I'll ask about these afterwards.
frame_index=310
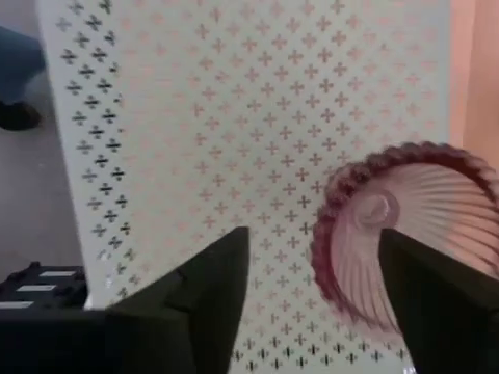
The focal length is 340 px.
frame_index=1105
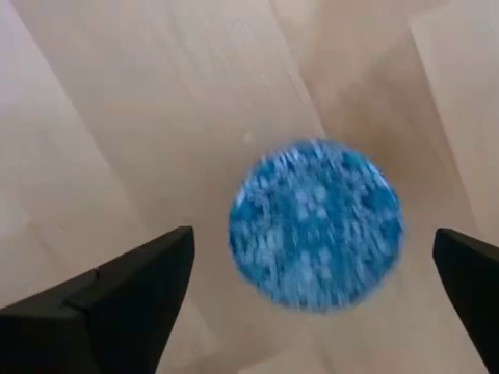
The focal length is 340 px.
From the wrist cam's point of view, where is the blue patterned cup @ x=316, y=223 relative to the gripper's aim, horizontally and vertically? left by 0.0cm, then up by 0.3cm
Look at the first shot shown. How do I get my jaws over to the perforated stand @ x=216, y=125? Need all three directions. left by 4.9cm, then up by 2.2cm, then forward by 9.0cm
